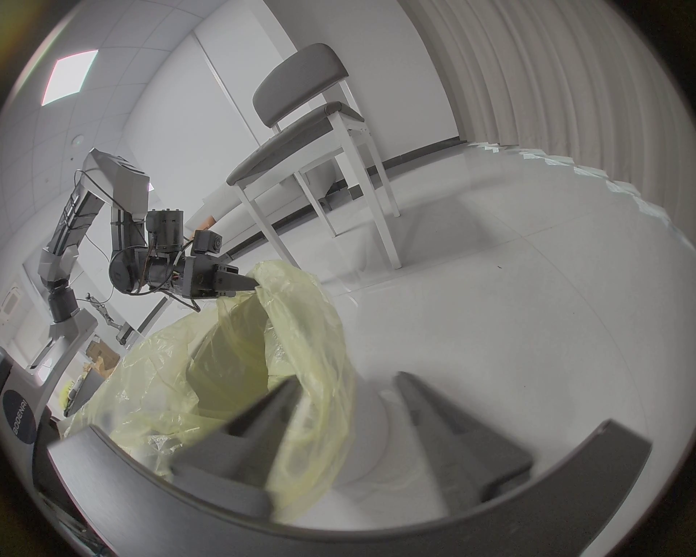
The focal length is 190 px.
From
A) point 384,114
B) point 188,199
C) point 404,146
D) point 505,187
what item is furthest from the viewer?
point 188,199

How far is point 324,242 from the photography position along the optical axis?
940 mm

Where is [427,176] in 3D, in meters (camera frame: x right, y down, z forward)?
(0.522, -0.670, 1.065)

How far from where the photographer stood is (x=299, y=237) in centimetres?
122.6

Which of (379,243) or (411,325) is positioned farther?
(379,243)

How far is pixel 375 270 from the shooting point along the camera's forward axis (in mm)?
574

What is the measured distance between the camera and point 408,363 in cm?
31.7

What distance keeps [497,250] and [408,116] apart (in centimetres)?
188.3

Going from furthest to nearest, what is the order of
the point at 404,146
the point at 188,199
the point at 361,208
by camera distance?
the point at 188,199 > the point at 404,146 > the point at 361,208

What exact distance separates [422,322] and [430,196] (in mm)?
702

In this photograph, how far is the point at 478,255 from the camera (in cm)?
41.9

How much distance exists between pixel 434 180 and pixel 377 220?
801 millimetres

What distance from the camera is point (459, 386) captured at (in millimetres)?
244

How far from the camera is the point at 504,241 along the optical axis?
0.407 meters

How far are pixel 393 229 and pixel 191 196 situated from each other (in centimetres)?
287.5

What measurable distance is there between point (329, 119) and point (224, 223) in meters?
1.674

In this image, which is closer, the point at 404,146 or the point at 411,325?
the point at 411,325

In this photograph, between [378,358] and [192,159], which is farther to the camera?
[192,159]

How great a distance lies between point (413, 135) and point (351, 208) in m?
1.251

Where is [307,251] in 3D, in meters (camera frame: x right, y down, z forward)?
(-0.206, -0.150, 0.958)

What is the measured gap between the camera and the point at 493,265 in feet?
1.222

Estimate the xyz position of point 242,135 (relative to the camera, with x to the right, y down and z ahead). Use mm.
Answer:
(-1185, -1627, 1612)

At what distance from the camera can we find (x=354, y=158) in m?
0.365
